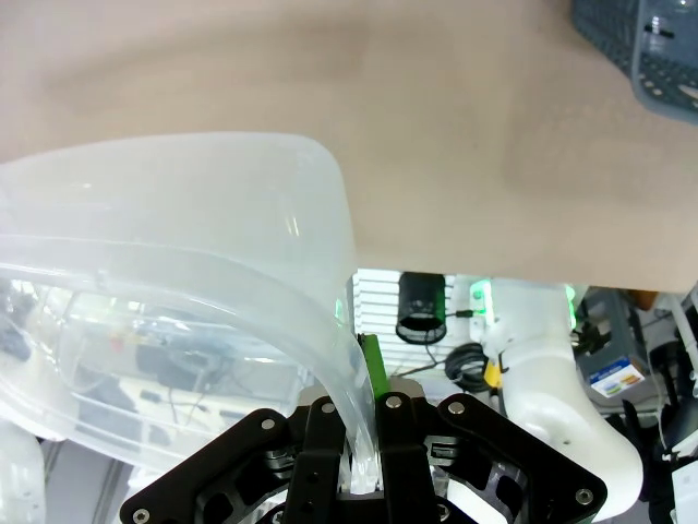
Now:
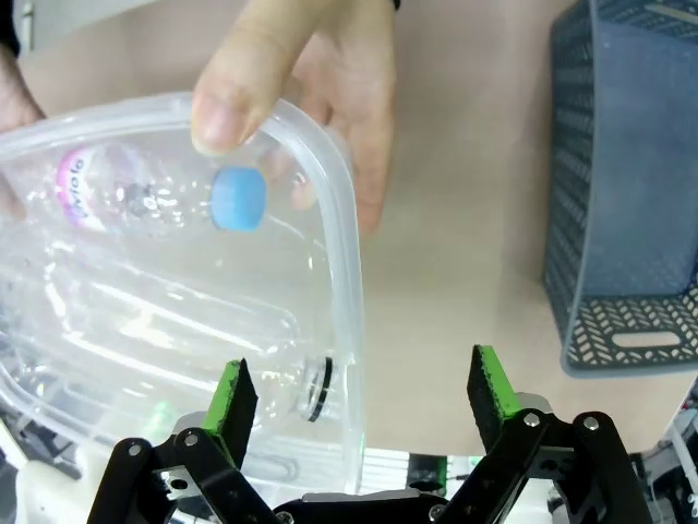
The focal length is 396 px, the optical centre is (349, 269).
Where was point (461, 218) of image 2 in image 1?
out of view
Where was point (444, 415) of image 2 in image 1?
[445, 210]
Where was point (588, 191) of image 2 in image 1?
out of view
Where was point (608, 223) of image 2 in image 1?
out of view
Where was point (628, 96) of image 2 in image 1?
out of view
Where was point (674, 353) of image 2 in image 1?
out of view
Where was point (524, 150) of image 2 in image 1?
out of view
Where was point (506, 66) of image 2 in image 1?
out of view
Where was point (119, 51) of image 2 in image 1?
out of view
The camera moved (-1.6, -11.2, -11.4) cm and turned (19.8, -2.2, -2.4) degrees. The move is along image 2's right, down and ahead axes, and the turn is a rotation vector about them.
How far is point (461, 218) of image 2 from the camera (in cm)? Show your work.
Match in image 1: out of view, so can't triangulate
Depth ≈ 36.6 cm
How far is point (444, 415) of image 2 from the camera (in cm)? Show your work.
Match in image 1: (445, 210)
Lens distortion: too large to triangulate
Depth ≈ 47.9 cm
